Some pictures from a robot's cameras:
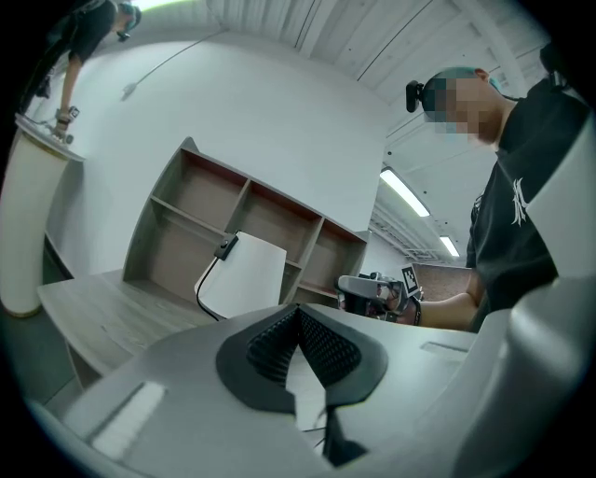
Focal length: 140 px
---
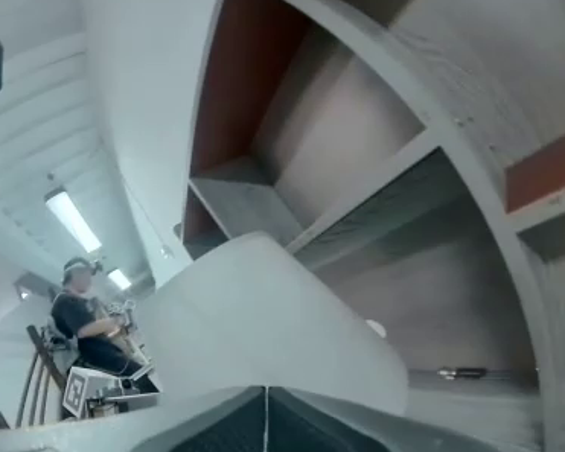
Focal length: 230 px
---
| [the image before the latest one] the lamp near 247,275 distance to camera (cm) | 27.0 |
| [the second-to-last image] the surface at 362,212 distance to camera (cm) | 78.3 |
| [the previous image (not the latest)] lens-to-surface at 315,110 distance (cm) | 73.2 |
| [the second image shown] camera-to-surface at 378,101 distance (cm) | 24.7 |
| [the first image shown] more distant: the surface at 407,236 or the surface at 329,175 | surface at 407,236 |
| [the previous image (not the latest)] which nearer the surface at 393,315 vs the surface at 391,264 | surface at 393,315 |
